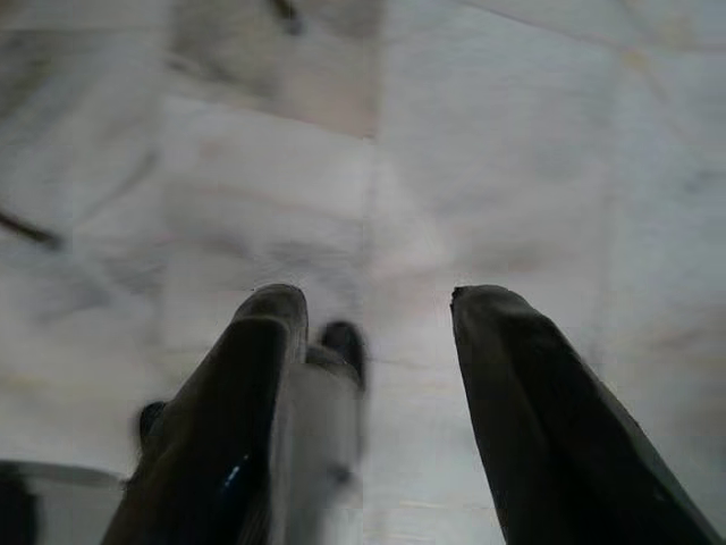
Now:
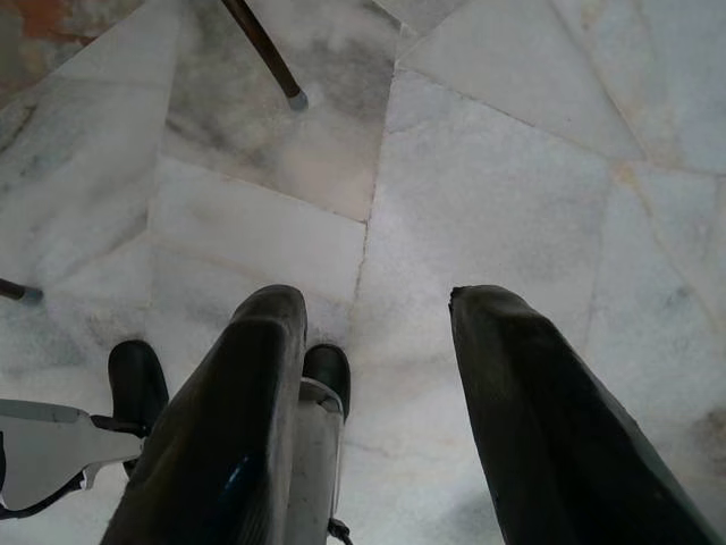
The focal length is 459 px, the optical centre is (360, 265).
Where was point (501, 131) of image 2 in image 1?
[499, 32]
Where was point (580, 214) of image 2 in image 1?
[588, 106]
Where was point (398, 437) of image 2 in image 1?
[424, 348]
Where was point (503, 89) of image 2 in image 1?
out of view
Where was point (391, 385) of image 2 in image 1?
[412, 296]
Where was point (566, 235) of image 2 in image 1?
[576, 129]
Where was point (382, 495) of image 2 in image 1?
[413, 408]
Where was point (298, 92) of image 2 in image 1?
[293, 16]
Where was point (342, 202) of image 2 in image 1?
[346, 120]
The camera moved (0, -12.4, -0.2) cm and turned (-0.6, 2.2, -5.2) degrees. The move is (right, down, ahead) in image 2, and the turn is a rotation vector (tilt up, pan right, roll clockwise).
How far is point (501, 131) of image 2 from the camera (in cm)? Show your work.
Match in image 1: (499, 32)
Lens distortion: small
With the camera's turn undone = (499, 32) rotated by (0.6, -2.2, 5.2) degrees = (501, 41)
Parallax in y = 41 - 131 = -90 px
Pixels from centre = 41 - 265 = -224 px
Depth = (focal length * move down - pixels from centre * move ahead) / parallax = (459 * (-12.4) - (-224) * (-0.2)) / (-90) = (-5691.6 - 44.8) / (-90) = -5736.4 / (-90) = 63.7 cm
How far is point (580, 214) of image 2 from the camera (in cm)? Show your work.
Match in image 1: (588, 106)
Lens distortion: small
With the camera's turn undone = (588, 106) rotated by (0.6, -2.2, 5.2) degrees = (581, 124)
Parallax in y = 124 - 214 = -90 px
Pixels from centre = 124 - 265 = -141 px
Depth = (focal length * move down - pixels from centre * move ahead) / parallax = (459 * (-12.4) - (-141) * (-0.2)) / (-90) = (-5691.6 - 28.2) / (-90) = -5719.8 / (-90) = 63.6 cm
